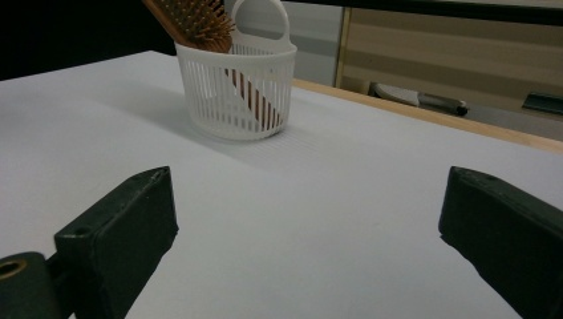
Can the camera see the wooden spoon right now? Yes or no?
No
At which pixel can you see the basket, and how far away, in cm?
[235, 89], 28.7 cm
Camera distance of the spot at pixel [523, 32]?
103.7 cm
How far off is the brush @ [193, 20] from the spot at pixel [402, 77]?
127.9 cm
